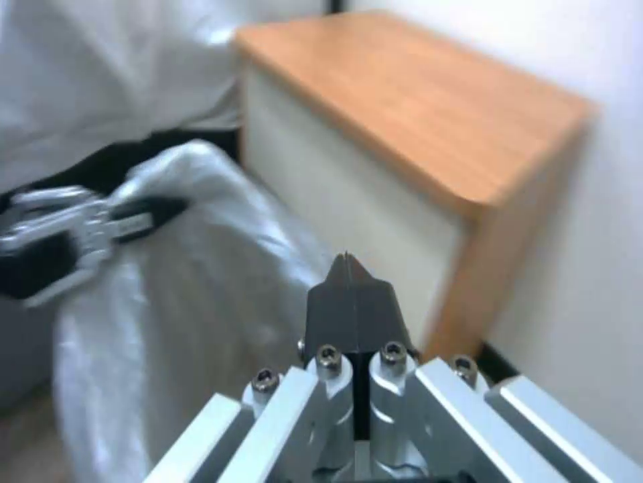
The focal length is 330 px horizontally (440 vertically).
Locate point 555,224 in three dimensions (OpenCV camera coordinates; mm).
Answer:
(380, -24, 525)

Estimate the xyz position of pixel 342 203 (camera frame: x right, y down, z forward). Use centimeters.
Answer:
(2.5, -3.7, 39.5)

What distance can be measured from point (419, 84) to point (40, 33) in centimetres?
40.9

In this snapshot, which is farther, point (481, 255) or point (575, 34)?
point (575, 34)

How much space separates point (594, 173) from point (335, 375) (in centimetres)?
55.0

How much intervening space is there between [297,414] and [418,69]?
44.4 centimetres

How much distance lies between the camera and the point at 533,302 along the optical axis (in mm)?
588

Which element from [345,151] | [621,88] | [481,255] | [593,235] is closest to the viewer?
[481,255]

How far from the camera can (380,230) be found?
36.1 centimetres

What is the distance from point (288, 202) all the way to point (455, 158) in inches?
10.26

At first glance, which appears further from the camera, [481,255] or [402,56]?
[402,56]

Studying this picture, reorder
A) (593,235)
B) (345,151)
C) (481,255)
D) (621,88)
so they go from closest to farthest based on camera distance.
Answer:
(481,255)
(345,151)
(621,88)
(593,235)

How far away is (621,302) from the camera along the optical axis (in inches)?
19.20

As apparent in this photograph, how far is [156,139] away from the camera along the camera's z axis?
19.44 inches

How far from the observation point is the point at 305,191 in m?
0.449

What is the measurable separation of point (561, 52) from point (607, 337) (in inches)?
13.37

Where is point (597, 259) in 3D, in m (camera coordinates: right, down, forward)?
(0.423, 0.017, 0.494)

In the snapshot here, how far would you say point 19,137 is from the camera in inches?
14.20

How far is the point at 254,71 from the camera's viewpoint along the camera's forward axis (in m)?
0.453

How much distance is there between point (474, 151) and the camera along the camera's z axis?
1.013ft

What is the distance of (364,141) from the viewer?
316 millimetres

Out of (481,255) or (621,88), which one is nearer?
(481,255)

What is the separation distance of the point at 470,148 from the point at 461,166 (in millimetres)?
35
